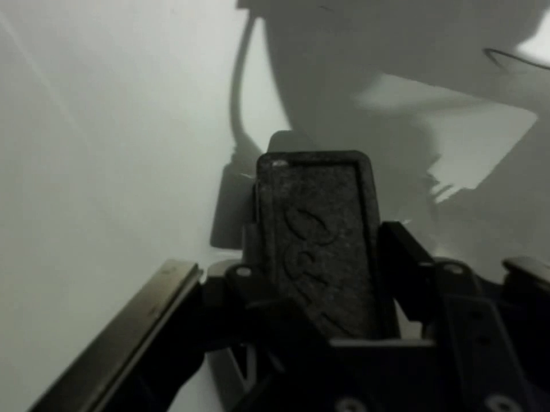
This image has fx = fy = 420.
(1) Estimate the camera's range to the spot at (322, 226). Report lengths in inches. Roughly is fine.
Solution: 6 in.
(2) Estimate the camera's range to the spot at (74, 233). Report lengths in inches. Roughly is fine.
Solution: 10 in.
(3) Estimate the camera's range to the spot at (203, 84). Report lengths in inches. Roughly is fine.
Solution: 11 in.
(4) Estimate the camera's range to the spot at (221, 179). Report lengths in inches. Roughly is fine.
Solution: 10 in.
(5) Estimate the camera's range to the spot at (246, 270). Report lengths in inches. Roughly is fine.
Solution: 5 in.
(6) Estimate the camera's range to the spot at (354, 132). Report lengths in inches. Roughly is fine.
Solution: 10 in.
